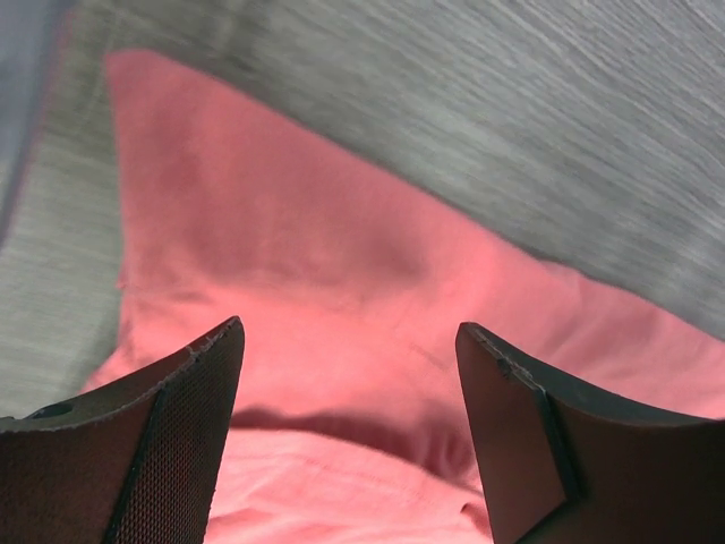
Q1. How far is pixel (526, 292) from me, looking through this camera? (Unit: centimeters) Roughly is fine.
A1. Somewhere near 21 centimeters.

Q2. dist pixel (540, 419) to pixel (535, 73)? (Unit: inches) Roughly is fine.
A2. Roughly 6 inches.

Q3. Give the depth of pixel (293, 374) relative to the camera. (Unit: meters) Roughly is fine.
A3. It's 0.19 meters away.

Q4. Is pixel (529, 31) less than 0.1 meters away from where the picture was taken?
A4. No

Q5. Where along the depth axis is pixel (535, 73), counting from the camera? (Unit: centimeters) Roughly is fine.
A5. Its depth is about 18 centimeters.

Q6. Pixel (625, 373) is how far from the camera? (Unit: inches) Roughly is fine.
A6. About 10 inches from the camera.

